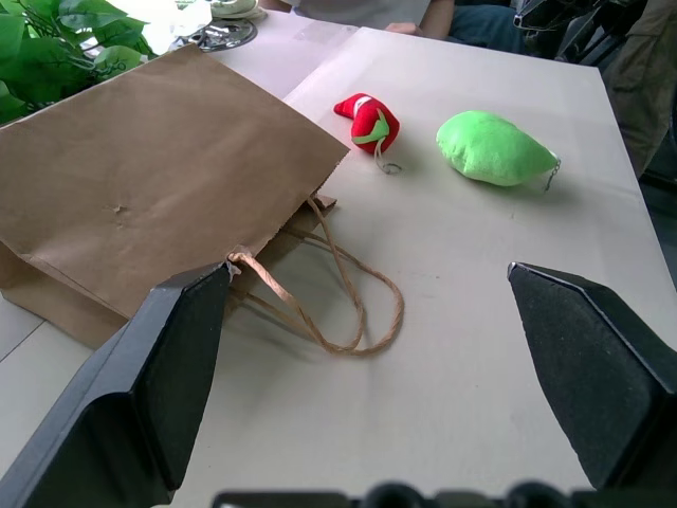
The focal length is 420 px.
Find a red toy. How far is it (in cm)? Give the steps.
Location: (368, 120)
Edges: (350, 134), (388, 109)
Size in the image = √((388 - 350)² + (134 - 109)²) = 45 px
Physical size ≈ 4.2 cm
Distance = focal length × physical size / size in the image = 420 × 4.2 / 45 = 39.2 cm
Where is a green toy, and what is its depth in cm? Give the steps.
Location: (492, 147)
Edges: (441, 126), (552, 181)
Size in the image = √((552 - 441)² + (181 - 126)²) = 124 px
Physical size ≈ 11.3 cm
Distance = focal length × physical size / size in the image = 420 × 11.3 / 124 = 38.3 cm
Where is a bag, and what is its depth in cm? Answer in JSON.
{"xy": [148, 201], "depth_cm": 24.5}
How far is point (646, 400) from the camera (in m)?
0.061
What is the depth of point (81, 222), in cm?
22.6
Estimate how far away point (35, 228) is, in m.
0.214
